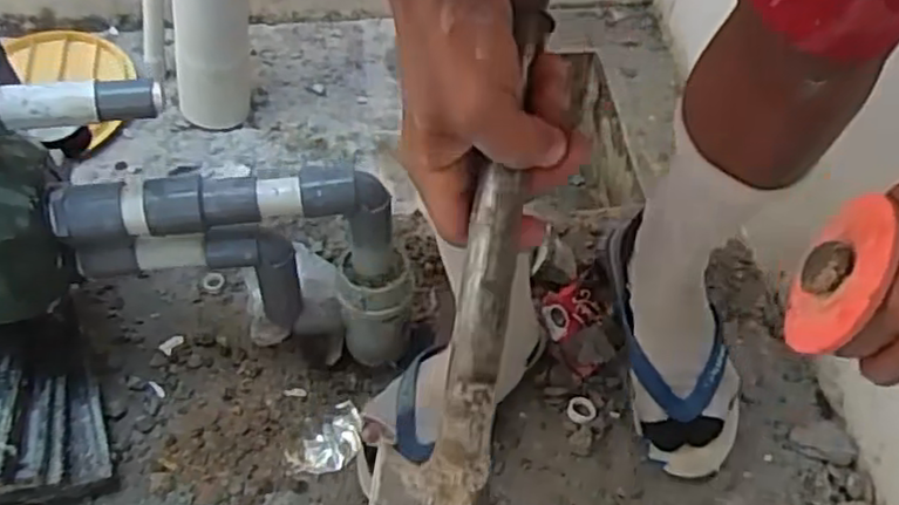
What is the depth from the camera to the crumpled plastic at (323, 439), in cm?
76.4
